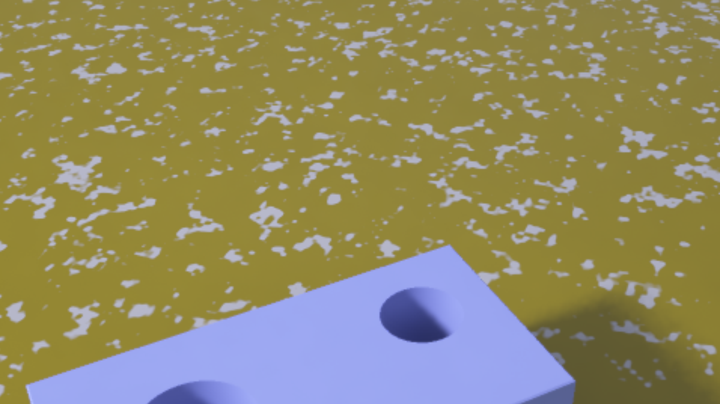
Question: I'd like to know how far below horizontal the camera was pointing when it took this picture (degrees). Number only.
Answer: 35

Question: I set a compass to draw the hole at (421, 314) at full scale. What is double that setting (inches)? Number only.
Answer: 1.0

